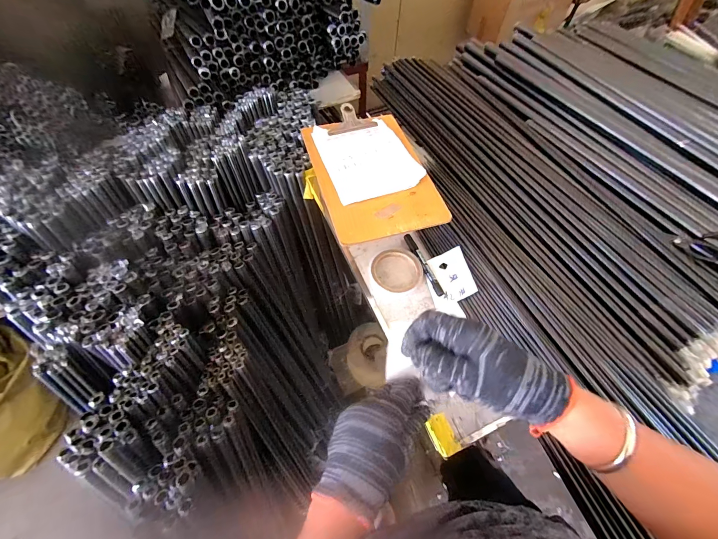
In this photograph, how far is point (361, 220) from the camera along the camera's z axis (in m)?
0.506

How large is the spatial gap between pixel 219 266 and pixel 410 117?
0.585 metres

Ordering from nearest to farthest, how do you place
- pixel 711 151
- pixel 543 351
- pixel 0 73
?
pixel 543 351
pixel 0 73
pixel 711 151

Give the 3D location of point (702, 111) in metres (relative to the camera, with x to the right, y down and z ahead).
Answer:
(0.810, -0.372, 0.739)

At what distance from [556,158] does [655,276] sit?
0.317 metres

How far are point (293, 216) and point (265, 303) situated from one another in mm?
219

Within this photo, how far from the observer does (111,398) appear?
50.1 cm

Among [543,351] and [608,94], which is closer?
[543,351]

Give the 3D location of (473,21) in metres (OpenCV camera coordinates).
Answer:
(0.693, -1.493, 1.889)

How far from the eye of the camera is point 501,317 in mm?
531

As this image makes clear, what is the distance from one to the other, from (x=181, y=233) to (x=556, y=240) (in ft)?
2.537

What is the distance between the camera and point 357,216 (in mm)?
511

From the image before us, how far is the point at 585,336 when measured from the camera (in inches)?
19.89

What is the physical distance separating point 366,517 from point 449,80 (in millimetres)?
977

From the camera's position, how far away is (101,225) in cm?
66.5

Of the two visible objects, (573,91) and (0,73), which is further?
(573,91)

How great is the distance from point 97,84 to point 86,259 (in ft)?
1.694

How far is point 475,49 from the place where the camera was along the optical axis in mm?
883

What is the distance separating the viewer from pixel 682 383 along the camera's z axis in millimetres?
474

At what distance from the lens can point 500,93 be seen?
2.661ft

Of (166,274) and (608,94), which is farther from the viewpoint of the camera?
(608,94)

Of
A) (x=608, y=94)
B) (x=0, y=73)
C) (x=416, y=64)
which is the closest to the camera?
(x=0, y=73)

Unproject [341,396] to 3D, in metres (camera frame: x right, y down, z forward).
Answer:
(-0.057, 0.416, 1.026)
